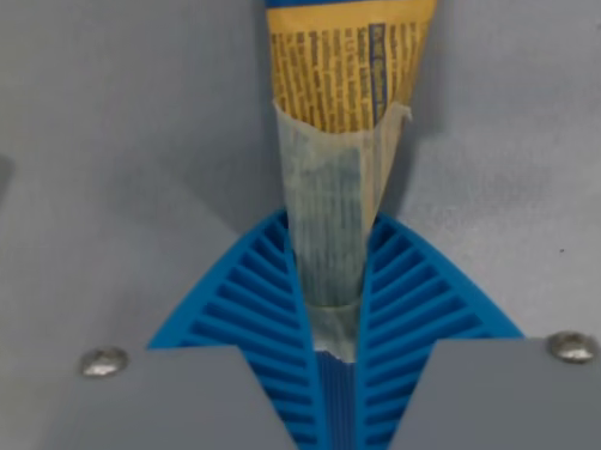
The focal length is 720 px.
**The surface at (x=65, y=318) is less than 8.6 centimetres from camera, true? Return JSON.**
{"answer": false}

**how far behind the surface at (x=345, y=65), depth-wise, is the surface at (x=216, y=202) in cm? Return JSON.**
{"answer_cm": 4.4}

**Of the surface at (x=378, y=12) and the surface at (x=498, y=182), which has the smaller depth? Return JSON.**
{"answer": "surface at (x=378, y=12)"}

